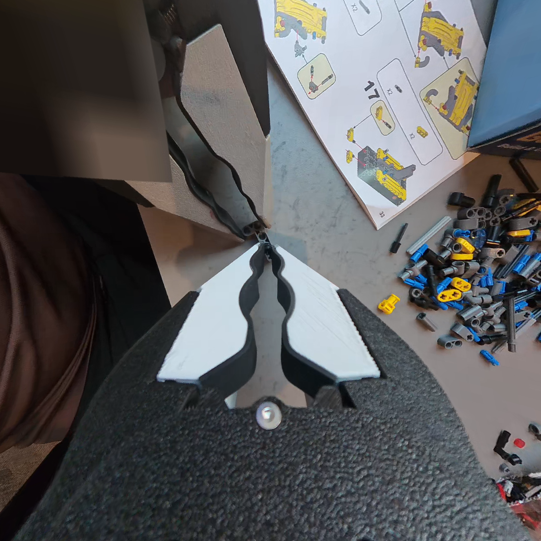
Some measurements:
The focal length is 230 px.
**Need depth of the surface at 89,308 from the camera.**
Roughly 25.7 centimetres.

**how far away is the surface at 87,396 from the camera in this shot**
Roughly 26.2 centimetres.

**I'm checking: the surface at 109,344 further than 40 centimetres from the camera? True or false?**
false

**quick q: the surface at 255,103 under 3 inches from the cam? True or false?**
false

